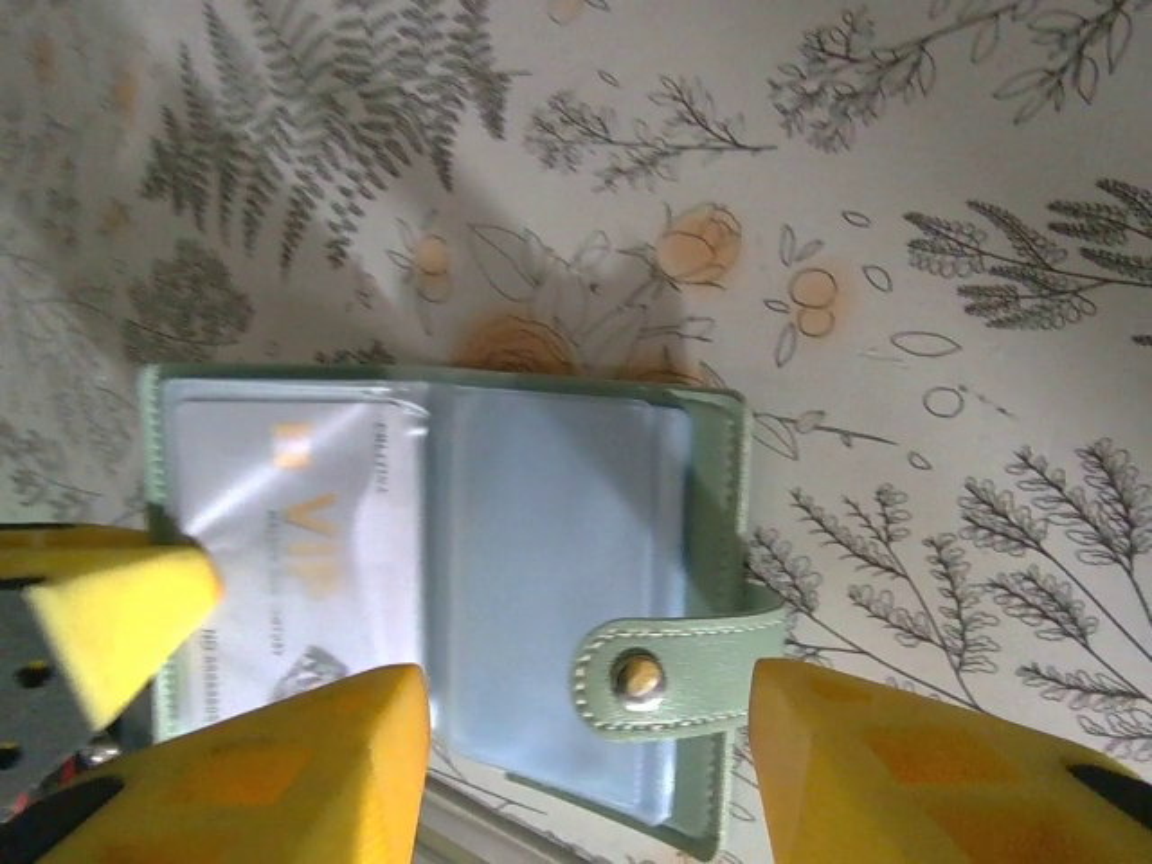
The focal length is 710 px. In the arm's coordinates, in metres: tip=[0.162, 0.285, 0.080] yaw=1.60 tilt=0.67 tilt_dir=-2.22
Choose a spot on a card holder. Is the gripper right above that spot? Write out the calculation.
Card holder: at (540, 540)
Spot straight below the gripper: (704, 618)
Offset right in the picture ~ -0.045 m
Offset up in the picture ~ 0.008 m
Picture right, in the arm's axes = (cos(yaw), sin(yaw)) = (cos(1.60), sin(1.60)) = (-0.029, 1.000)
Picture up, in the arm's axes = (-sin(yaw), cos(yaw)) = (-1.000, -0.029)
Move = offset right * picture right + offset up * picture up = -0.045 * (-0.029, 1.000) + 0.008 * (-1.000, -0.029) = (-0.007, -0.045) m
Target = tip + move = (0.162, 0.285) + (-0.007, -0.045) = (0.155, 0.240) m
Length of the move = sqrt((-0.007)**2 + (-0.045)**2) = 0.046 m
Lined up (within 0.02 m)? 0.046 >= 0.02, so no
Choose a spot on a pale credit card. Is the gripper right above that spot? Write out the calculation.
Pale credit card: at (297, 549)
Spot straight below the gripper: (704, 618)
Offset right in the picture ~ -0.106 m
Offset up in the picture ~ 0.004 m
Picture right, in the arm's axes = (cos(yaw), sin(yaw)) = (cos(1.60), sin(1.60)) = (-0.029, 1.000)
Picture up, in the arm's axes = (-sin(yaw), cos(yaw)) = (-1.000, -0.029)
Move = offset right * picture right + offset up * picture up = -0.106 * (-0.029, 1.000) + 0.004 * (-1.000, -0.029) = (-0.001, -0.106) m
Target = tip + move = (0.162, 0.285) + (-0.001, -0.106) = (0.161, 0.179) m
Length of the move = sqrt((-0.001)**2 + (-0.106)**2) = 0.106 m
Lined up (within 0.02 m)? 0.106 >= 0.02, so no
